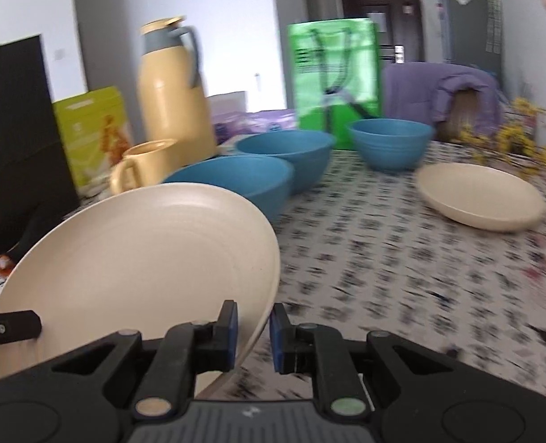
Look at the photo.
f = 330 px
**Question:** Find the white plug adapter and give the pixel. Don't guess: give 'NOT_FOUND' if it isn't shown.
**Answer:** NOT_FOUND

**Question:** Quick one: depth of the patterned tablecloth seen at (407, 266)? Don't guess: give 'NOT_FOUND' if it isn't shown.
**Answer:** about 307 mm

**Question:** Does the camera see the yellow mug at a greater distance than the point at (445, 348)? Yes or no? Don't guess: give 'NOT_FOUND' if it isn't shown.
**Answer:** yes

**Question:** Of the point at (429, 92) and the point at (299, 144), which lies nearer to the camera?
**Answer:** the point at (299, 144)

